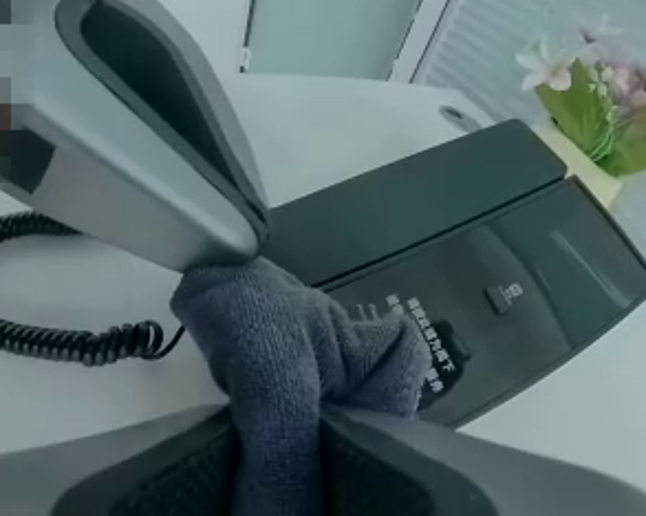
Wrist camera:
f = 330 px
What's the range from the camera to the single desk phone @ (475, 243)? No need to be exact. 0.14 metres
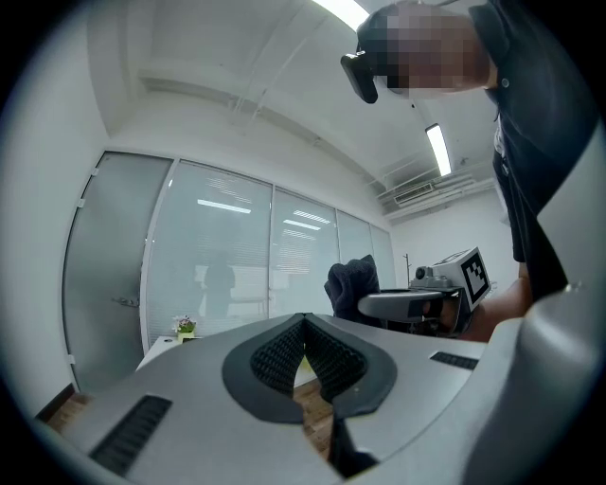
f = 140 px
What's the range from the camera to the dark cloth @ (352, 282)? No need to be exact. 0.16 metres
